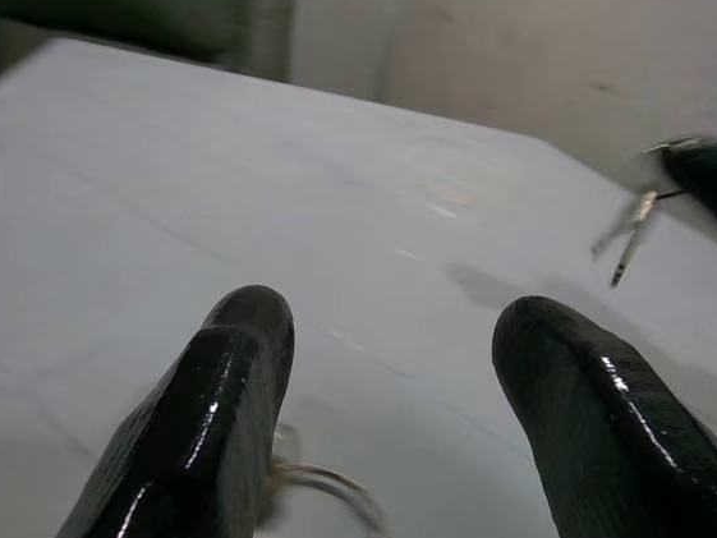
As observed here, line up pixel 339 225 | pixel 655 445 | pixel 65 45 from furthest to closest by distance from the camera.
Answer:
pixel 65 45
pixel 339 225
pixel 655 445

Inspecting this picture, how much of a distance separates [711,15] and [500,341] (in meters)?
0.997

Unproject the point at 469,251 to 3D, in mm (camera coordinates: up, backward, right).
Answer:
(13, -378, 81)

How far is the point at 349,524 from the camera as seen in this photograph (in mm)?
151

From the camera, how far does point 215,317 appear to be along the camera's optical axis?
8.5 cm

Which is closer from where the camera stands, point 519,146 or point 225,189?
point 225,189

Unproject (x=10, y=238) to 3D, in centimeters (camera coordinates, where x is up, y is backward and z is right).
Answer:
(1.4, -24.2, -16.2)

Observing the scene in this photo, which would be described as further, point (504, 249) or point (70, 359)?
point (504, 249)

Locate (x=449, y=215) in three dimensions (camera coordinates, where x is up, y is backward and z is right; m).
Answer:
(0.045, -0.438, 0.077)

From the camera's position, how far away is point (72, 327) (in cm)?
19.9

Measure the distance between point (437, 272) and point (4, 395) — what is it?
235 millimetres

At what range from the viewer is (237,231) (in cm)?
30.8

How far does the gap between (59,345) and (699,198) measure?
0.823ft

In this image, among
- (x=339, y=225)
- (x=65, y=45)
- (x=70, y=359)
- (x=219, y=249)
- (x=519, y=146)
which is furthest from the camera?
(x=519, y=146)

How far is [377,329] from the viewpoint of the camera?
10.02 inches

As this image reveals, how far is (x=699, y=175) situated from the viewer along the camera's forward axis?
0.203 m

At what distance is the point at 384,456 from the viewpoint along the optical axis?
0.589ft

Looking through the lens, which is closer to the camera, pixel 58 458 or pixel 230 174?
pixel 58 458

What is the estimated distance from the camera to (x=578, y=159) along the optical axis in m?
0.954

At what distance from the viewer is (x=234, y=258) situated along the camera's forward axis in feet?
0.917

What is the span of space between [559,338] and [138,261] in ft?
0.726

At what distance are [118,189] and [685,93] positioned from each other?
0.891 meters

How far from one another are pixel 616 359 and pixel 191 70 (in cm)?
72.3
